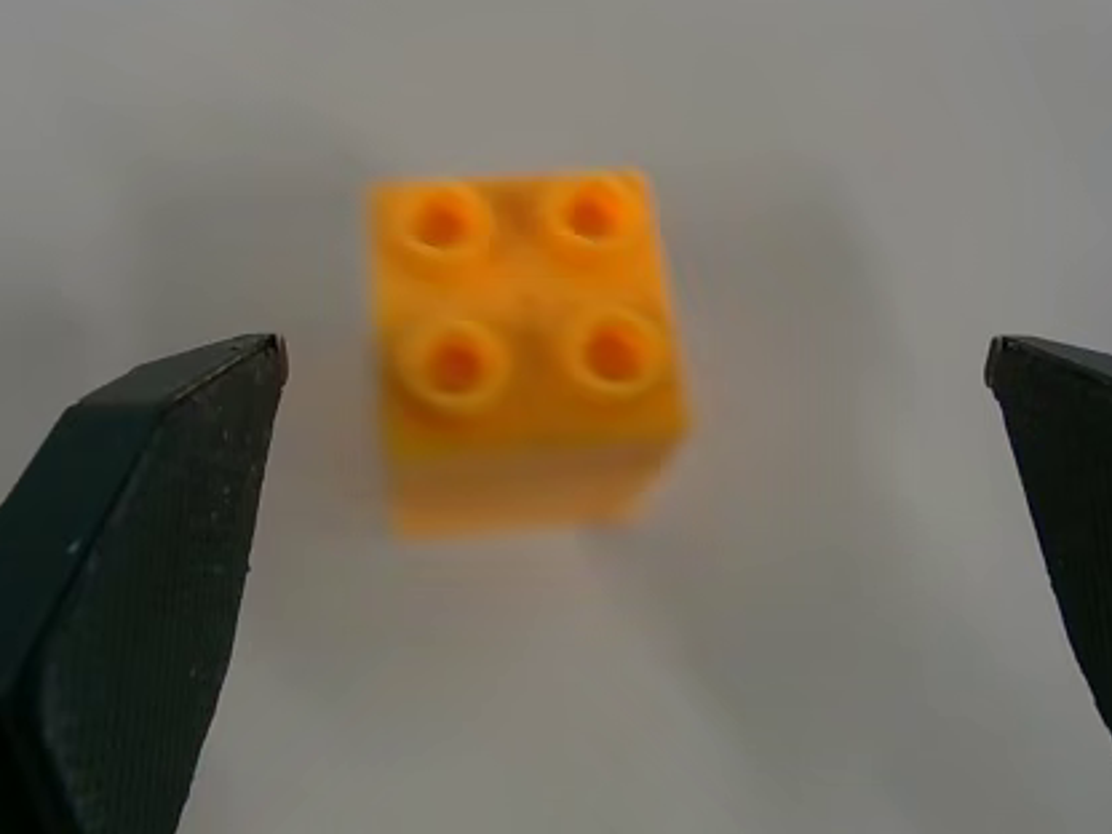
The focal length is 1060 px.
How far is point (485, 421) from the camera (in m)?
0.108
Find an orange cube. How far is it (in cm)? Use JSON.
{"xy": [530, 359], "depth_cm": 11.0}
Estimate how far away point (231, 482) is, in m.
0.087
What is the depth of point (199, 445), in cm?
8.0
